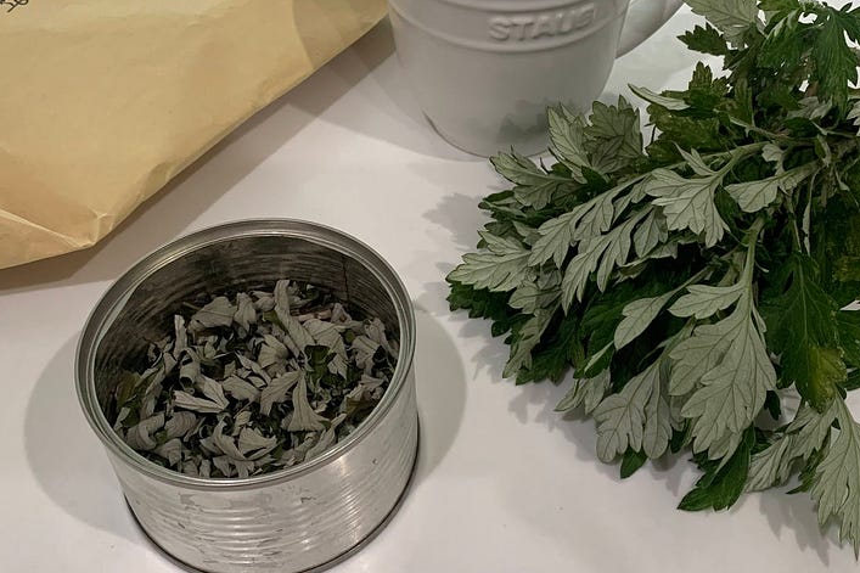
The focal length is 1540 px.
- gripper opening for the tin rim at (202, 241): 101 mm
